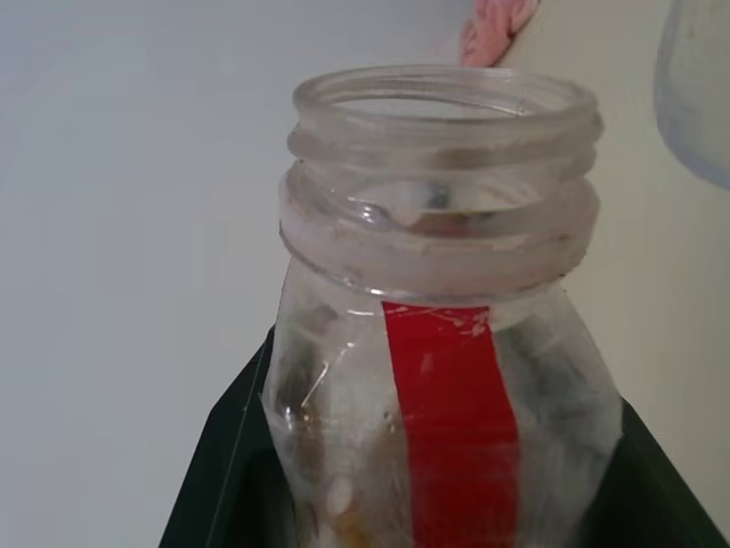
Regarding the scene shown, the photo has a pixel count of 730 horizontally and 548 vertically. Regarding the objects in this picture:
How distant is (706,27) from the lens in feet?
0.912

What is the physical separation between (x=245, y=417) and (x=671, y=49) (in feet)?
1.214

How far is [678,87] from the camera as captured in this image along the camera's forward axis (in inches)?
11.34

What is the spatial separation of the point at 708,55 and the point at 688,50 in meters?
0.020

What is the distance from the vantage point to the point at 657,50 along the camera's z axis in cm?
31.2

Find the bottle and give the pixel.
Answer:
(445, 344)

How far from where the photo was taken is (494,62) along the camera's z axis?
616 millimetres

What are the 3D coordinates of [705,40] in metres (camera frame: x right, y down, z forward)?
(0.212, -0.147, 0.277)

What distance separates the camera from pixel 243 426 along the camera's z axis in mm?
65

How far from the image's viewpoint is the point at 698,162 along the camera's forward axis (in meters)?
0.262

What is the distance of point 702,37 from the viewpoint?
0.279m

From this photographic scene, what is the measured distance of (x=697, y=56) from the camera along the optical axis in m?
0.280

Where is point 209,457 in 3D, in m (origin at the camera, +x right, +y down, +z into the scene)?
(-0.021, 0.025, 0.061)
